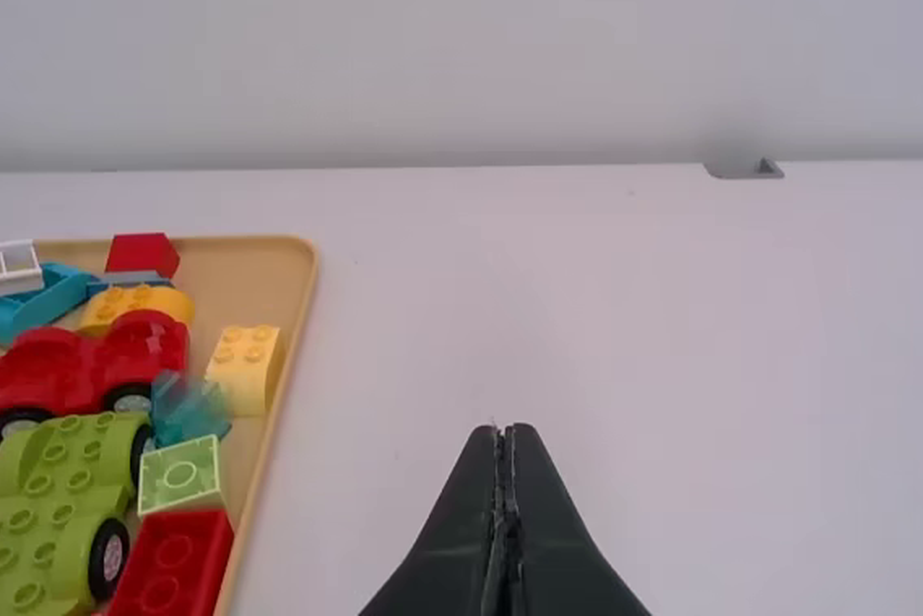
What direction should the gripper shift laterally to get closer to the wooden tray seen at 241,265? left
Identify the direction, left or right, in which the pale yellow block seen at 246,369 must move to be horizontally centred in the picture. right
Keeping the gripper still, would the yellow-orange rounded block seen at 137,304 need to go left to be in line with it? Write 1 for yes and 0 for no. 0
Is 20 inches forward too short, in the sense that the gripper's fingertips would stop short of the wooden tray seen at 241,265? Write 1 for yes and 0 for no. 0
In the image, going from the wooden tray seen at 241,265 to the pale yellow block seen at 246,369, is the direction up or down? down
